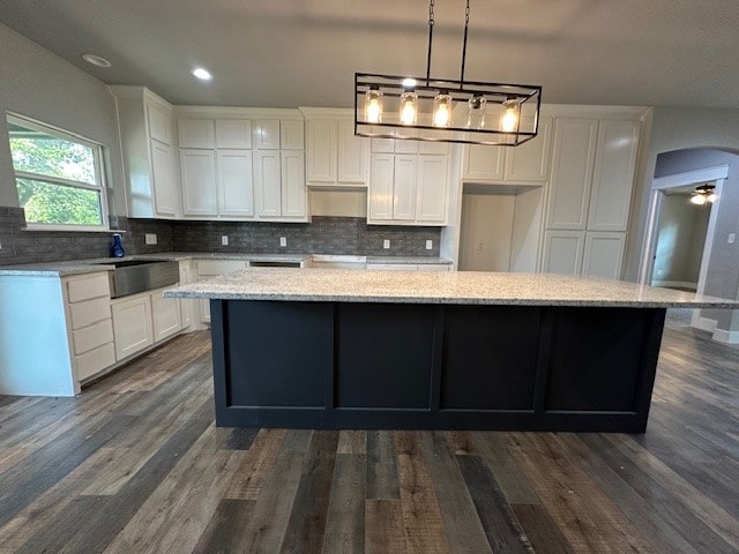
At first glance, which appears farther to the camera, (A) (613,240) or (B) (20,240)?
(A) (613,240)

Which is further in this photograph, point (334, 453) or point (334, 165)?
point (334, 165)

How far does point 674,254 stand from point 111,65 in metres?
11.2

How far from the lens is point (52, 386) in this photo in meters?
2.27

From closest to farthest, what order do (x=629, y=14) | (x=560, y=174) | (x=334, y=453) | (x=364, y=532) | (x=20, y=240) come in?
(x=364, y=532)
(x=334, y=453)
(x=629, y=14)
(x=20, y=240)
(x=560, y=174)

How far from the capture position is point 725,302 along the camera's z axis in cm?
152

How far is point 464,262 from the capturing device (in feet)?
14.1

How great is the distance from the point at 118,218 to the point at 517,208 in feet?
15.6

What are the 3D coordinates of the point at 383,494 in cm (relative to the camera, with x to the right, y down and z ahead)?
(7, 102, 146)

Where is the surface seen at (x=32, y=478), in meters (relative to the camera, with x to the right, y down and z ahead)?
(-1.63, 0.98, 1.52)

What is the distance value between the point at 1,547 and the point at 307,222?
350 cm

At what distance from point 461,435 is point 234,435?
4.47 feet

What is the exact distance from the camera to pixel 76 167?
3043mm

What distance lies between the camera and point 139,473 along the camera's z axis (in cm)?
156

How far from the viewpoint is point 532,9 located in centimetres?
201

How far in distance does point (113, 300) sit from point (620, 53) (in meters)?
4.59

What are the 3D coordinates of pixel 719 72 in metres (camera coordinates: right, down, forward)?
(3.05, -1.78, 2.73)

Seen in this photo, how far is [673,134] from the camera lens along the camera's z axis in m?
3.53

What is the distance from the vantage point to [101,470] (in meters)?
1.58

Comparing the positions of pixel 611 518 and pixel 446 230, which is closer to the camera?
pixel 611 518

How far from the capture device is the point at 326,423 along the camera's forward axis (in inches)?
76.0

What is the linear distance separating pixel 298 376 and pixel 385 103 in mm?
3165

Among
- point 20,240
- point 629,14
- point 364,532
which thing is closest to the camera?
point 364,532
